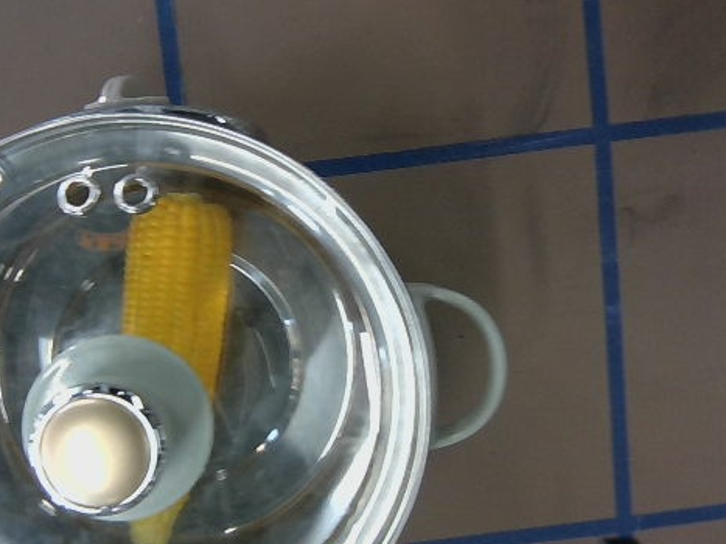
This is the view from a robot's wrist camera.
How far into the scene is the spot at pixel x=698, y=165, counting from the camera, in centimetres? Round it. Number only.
43
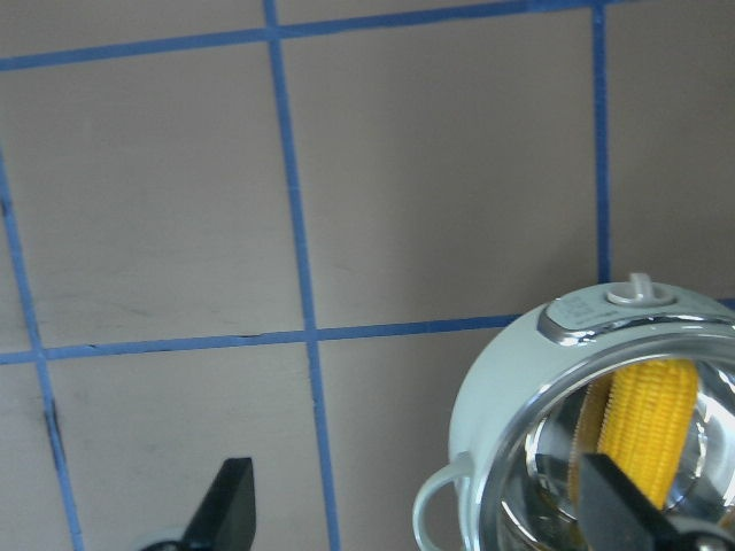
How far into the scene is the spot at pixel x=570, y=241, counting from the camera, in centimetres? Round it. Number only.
42
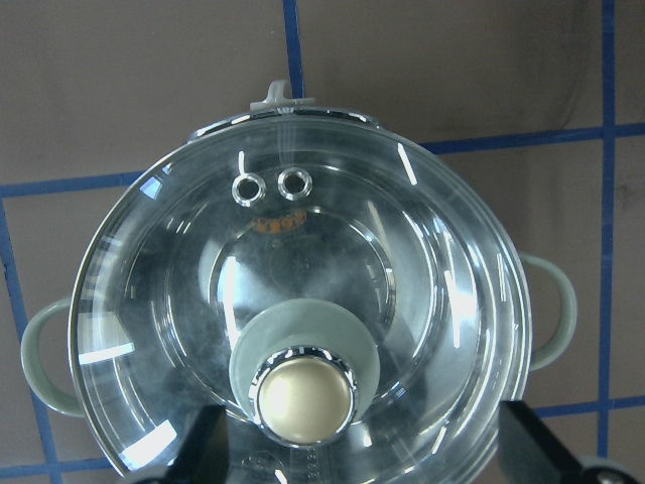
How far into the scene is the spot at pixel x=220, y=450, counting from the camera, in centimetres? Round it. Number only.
13
